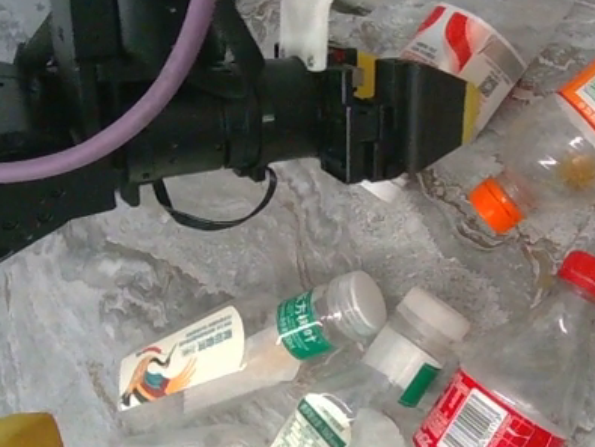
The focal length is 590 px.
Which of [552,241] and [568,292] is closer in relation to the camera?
[568,292]

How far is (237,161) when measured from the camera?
0.988ft

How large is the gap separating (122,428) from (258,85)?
352mm

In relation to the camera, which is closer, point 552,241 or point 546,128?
point 546,128

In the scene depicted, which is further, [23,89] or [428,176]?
[428,176]

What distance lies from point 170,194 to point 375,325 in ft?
0.937

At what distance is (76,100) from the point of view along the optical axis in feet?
0.835

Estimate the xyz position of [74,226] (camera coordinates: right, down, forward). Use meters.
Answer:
(-0.238, 0.003, 0.653)

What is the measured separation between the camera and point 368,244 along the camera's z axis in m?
0.408

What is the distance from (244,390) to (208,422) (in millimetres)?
68

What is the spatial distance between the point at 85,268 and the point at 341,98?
1.369ft

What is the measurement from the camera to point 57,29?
252 millimetres

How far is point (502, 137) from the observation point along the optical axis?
367 mm

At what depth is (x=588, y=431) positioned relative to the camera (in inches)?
11.37

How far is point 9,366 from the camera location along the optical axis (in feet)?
2.129

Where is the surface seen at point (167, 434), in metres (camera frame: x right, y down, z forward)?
(-0.087, 0.143, 0.409)

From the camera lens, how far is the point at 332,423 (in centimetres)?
32.5

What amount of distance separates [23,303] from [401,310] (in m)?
0.495

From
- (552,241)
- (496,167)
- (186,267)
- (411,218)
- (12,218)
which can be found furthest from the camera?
(186,267)

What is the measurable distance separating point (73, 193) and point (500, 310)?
0.776 feet

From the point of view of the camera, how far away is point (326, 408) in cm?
33.0

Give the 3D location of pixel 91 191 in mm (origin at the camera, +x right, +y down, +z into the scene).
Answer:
(-90, -14, 265)

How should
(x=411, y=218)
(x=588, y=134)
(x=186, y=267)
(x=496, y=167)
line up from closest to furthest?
(x=588, y=134), (x=496, y=167), (x=411, y=218), (x=186, y=267)
